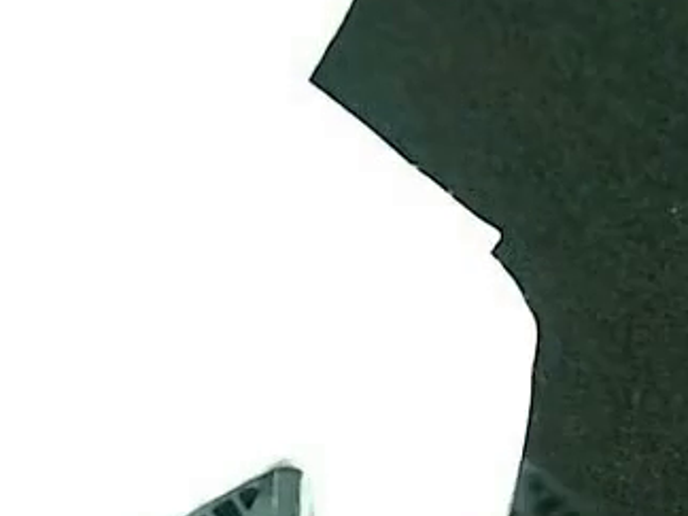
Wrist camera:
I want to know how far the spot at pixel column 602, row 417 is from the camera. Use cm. 16.1 centimeters.
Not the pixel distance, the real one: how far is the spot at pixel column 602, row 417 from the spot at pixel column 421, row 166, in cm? About 5.2 centimeters.
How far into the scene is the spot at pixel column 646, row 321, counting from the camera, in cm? Somewhere near 15.7 centimeters.
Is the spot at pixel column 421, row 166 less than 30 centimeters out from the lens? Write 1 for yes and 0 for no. 1
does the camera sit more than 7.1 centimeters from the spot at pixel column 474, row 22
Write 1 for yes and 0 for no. 1
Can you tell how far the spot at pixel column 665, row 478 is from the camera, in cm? Somewhere near 16.3 centimeters.
